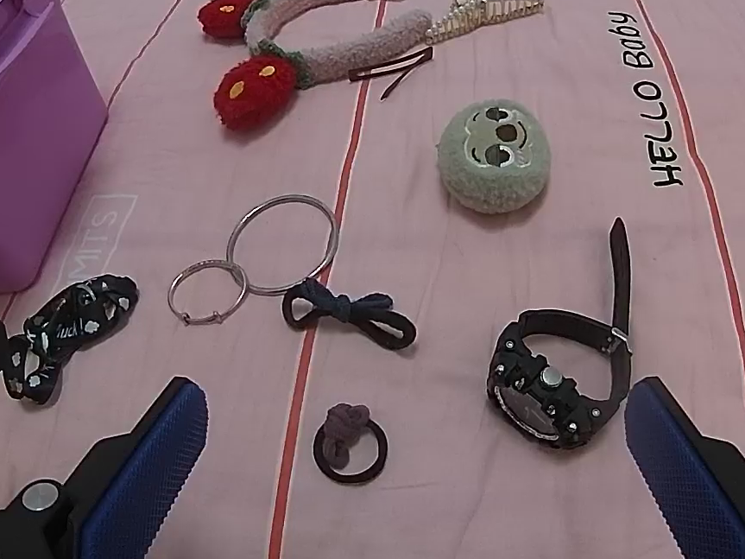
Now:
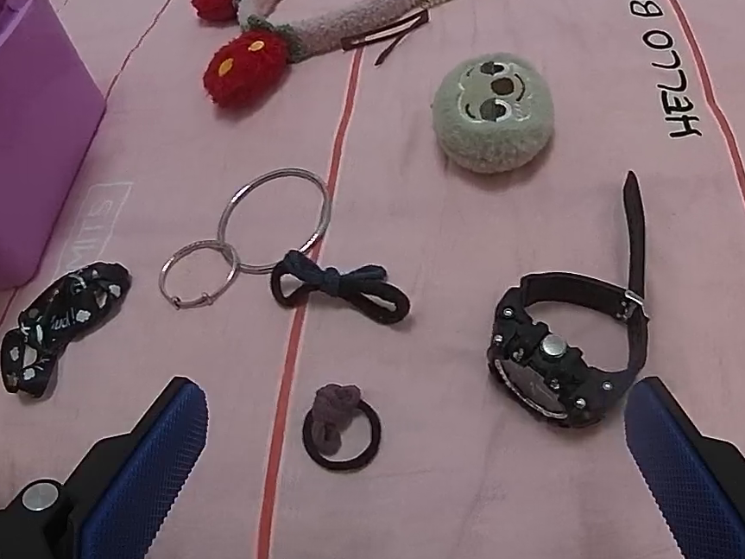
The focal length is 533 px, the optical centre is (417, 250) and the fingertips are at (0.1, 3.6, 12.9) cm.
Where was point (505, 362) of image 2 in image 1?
[504, 389]
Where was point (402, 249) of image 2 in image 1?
[405, 279]
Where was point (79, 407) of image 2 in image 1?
[84, 415]
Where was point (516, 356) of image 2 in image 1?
[517, 384]
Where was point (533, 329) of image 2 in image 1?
[533, 361]
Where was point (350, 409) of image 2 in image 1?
[358, 427]
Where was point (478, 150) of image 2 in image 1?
[482, 193]
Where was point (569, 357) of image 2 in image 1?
[564, 386]
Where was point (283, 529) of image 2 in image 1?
[293, 537]
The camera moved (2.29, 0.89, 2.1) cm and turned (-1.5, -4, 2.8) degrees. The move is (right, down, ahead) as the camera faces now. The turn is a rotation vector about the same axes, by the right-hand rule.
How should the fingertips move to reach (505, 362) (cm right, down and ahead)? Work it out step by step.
In image 1: (504, 389)
Lens distortion: small
With the camera's turn undone = (504, 389) rotated by (1.5, 4, -2.8) degrees = (548, 371)
Shift in x = 548 − 505 = 43 px
Pixels from centre = 548 − 417 = 131 px
Depth = (focal length × move right − pixels from centre × move ahead) / shift = (533 × 2.29 − 131 × 2.1) / 43 = (1220.57 − 275.1) / 43 = 945.47 / 43 = 22.0 cm
Right of the camera = (x − centre x) × depth / focal length = (505 − 417) × 22.0 / 533 = 3.6 cm
Down from the camera = (y − centre y) × depth / focal length = (362 − 250) × 22.0 / 533 = 4.6 cm
From the fingertips = (right, down, depth) − fingertips = (3.6, 4.6, 22.0) − (0.1, 3.6, 12.9) = (3.5, 1.0, 9.1) cm
Would closing now pinch that exact spot? no
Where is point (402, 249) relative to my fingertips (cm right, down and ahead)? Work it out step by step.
In image 1: (405, 279)
Lens distortion: small
With the camera's turn undone = (405, 279) rotated by (1.5, 4, -2.8) degrees = (443, 265)
Shift in x = 443 − 402 = 41 px
Pixels from centre = 443 − 417 = 26 px
Depth = (focal length × move right − pixels from centre × move ahead) / shift = (533 × 2.29 − 26 × 2.1) / 41 = (1220.57 − 54.6) / 41 = 1165.97 / 41 = 28.4 cm
Right of the camera = (x − centre x) × depth / focal length = (402 − 417) × 28.4 / 533 = -0.8 cm
Down from the camera = (y − centre y) × depth / focal length = (249 − 250) × 28.4 / 533 = -0.1 cm
From the fingertips = (right, down, depth) − fingertips = (-0.8, -0.1, 28.4) − (0.1, 3.6, 12.9) = (-0.9, -3.7, 15.5) cm
Would closing now pinch that exact spot? no
